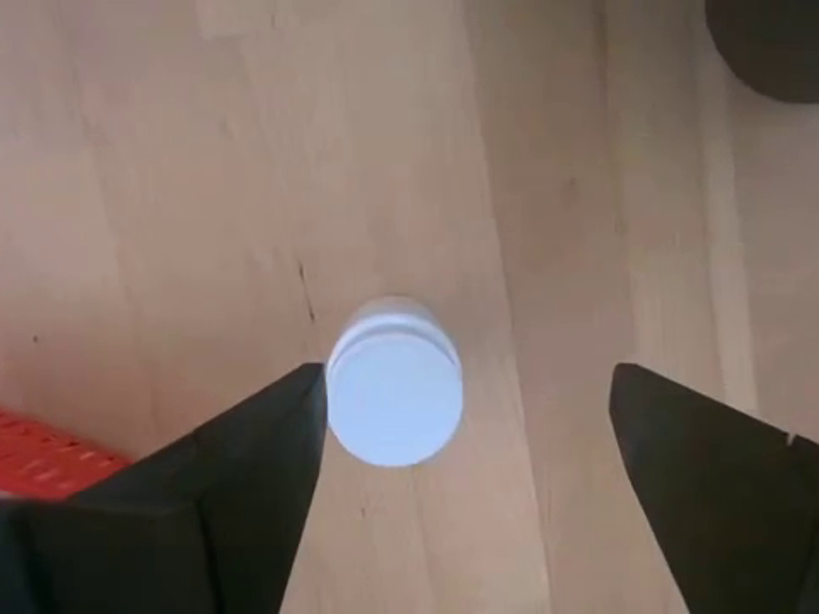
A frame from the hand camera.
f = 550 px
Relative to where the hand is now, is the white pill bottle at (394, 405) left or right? Left
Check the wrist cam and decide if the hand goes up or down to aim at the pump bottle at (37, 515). Not found
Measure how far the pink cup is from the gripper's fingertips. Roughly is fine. Can't see any pink cup
